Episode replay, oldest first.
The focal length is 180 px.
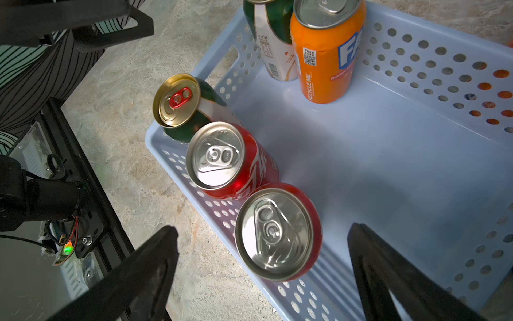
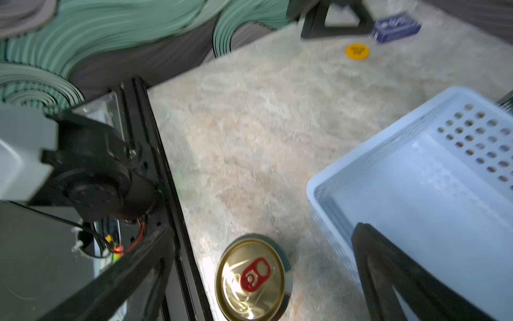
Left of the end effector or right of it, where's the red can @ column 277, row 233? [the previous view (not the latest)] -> Right, as far as I can tell.
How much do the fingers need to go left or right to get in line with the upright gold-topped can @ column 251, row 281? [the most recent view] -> It comes to 0.3 in left.
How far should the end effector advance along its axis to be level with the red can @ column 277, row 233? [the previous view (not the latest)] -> Roughly 1.1 in ahead of the tips.
